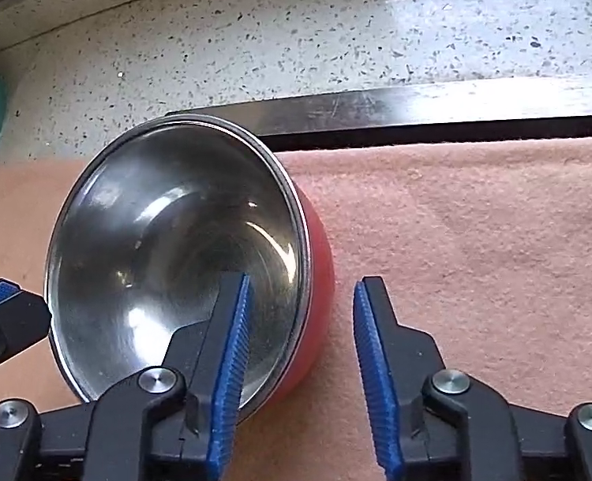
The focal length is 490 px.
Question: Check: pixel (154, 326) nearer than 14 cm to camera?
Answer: No.

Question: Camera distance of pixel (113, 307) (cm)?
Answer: 18.1 cm.

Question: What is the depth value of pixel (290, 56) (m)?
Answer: 0.239 m.

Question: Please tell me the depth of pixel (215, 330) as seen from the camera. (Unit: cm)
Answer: 10.2 cm.

